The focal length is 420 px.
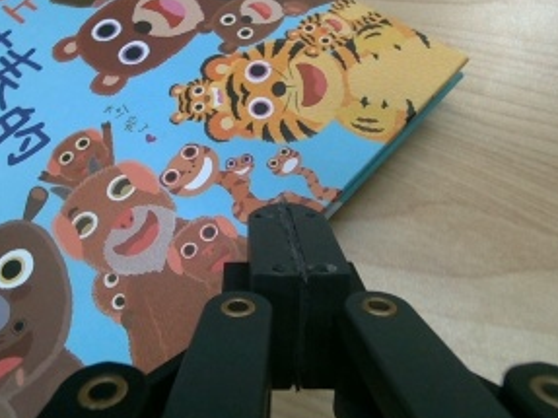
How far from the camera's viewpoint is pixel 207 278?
108mm

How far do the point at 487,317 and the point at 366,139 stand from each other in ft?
0.20

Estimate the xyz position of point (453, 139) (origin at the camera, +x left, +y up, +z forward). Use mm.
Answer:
(-58, 23, 146)

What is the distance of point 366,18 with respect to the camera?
0.14m

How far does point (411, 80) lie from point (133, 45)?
9.6 centimetres

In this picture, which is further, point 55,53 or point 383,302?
point 55,53

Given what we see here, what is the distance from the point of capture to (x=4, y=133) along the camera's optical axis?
13.5cm

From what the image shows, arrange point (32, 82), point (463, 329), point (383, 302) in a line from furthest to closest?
point (32, 82), point (463, 329), point (383, 302)

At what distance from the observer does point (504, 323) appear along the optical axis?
11.8 centimetres

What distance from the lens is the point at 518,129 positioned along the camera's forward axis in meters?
0.15

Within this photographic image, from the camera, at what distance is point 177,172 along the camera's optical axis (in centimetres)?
12.3

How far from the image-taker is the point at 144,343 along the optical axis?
0.10 m

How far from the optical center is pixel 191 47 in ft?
0.48

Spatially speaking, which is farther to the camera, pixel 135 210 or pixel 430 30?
pixel 430 30

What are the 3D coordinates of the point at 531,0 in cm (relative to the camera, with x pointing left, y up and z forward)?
(-9.8, 8.1, 17.2)

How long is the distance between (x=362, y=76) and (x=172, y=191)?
0.225ft

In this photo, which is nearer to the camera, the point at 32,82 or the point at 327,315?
the point at 327,315

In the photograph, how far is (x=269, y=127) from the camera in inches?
5.04

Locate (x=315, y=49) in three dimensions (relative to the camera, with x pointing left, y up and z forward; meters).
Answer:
(-0.012, 0.052, 0.140)

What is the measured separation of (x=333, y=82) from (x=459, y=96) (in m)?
0.05

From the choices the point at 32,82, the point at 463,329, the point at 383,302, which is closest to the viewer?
the point at 383,302

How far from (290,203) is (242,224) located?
0.01 meters
